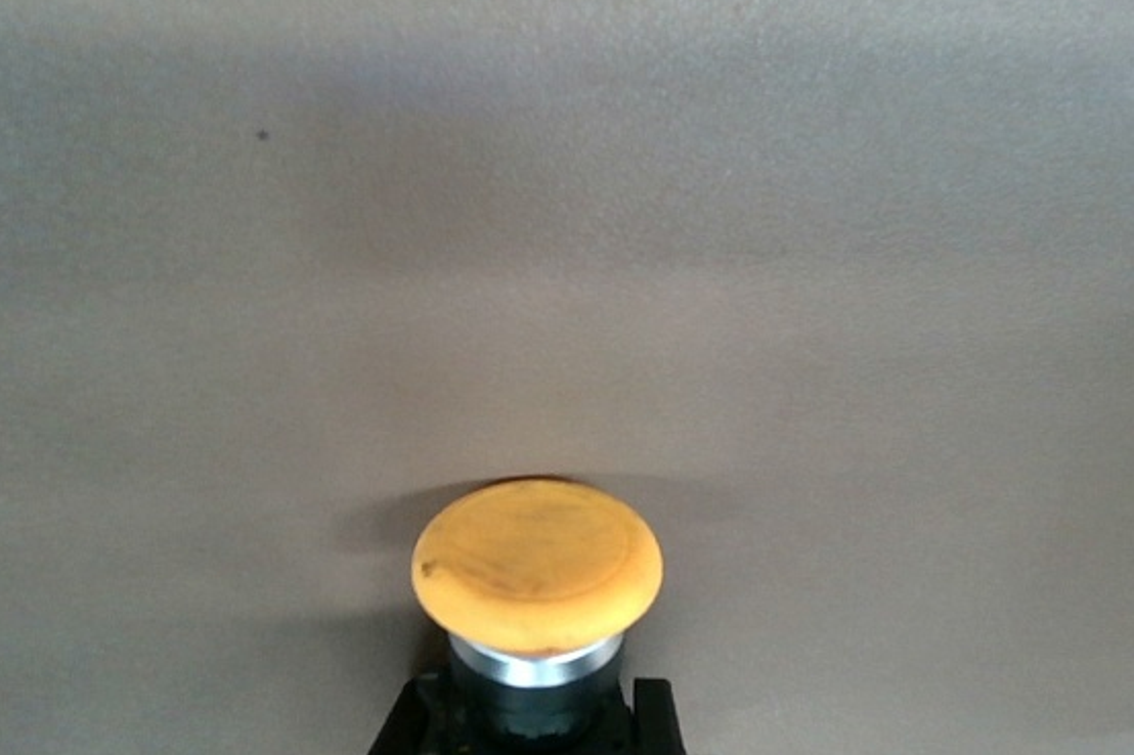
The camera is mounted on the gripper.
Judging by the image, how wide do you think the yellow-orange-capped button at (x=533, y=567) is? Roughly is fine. approx. 4 cm
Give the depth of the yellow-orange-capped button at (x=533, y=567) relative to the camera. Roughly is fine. approx. 12 cm
